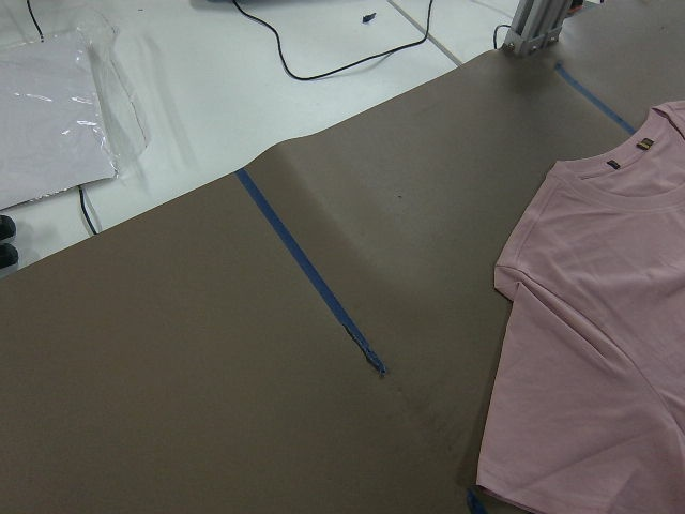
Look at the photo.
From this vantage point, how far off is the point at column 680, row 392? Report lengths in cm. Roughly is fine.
41 centimetres

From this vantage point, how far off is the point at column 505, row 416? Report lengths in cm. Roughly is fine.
39 centimetres

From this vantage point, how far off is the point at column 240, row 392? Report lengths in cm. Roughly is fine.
40 centimetres

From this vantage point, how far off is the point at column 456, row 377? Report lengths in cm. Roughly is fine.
41 centimetres

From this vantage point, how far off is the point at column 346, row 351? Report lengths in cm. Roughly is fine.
42 centimetres

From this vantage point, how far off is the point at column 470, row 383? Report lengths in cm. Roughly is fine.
41 centimetres

